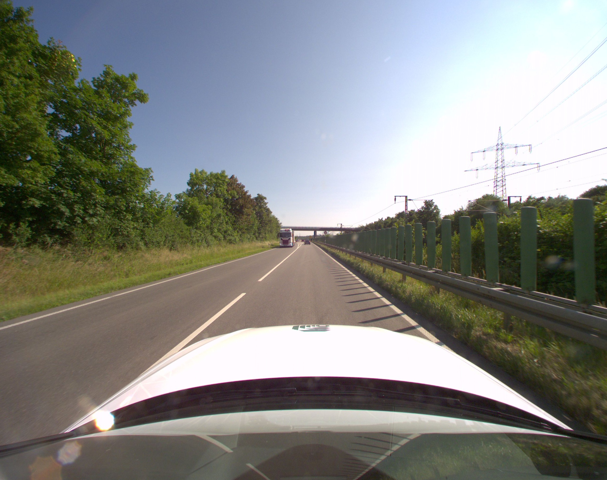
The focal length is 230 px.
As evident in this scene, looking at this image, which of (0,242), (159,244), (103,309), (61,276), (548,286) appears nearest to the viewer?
(548,286)

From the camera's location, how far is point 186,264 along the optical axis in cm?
1458

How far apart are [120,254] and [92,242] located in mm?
1338

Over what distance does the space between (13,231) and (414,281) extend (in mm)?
15756

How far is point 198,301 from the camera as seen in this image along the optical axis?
575cm

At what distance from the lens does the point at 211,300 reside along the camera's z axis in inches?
231

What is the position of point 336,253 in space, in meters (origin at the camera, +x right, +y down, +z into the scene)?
(2.61, 1.38, 20.71)

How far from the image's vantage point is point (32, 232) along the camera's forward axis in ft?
28.4

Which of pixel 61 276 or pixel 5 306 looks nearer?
pixel 5 306

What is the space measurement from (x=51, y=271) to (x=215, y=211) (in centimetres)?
1689

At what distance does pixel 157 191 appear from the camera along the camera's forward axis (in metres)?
14.4

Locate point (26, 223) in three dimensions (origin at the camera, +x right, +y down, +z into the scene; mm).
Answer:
(-11410, -631, 9221)

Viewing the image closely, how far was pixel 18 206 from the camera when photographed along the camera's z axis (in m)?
9.08

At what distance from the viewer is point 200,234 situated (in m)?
22.5

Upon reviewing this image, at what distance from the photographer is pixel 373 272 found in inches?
368

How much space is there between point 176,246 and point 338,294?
1559 cm

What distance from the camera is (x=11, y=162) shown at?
745 cm

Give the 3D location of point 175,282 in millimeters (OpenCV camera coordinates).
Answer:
(-4915, 1587, 8403)

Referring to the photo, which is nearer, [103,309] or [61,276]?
[103,309]

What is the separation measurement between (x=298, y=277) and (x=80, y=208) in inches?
407

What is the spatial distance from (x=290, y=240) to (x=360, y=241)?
3097 cm

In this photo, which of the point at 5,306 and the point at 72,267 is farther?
the point at 72,267

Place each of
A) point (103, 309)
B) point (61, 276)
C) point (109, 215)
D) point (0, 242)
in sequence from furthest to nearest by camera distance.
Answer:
point (109, 215)
point (0, 242)
point (61, 276)
point (103, 309)
